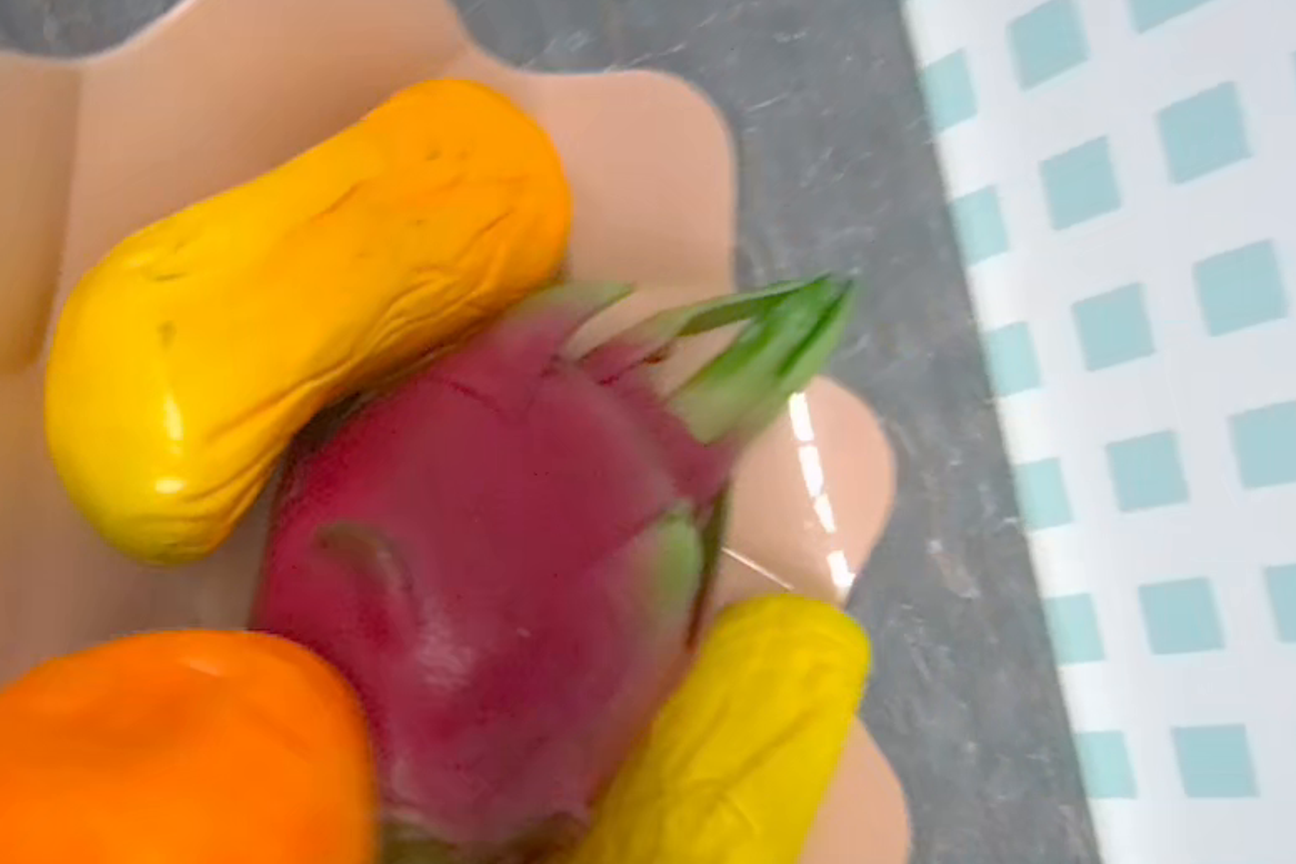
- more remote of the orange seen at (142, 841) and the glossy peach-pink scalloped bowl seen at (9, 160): glossy peach-pink scalloped bowl
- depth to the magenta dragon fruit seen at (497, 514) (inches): 8
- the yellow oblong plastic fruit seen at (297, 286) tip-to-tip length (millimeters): 115
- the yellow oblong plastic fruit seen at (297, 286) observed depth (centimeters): 20
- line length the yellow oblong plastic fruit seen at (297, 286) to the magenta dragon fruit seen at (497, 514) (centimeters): 5
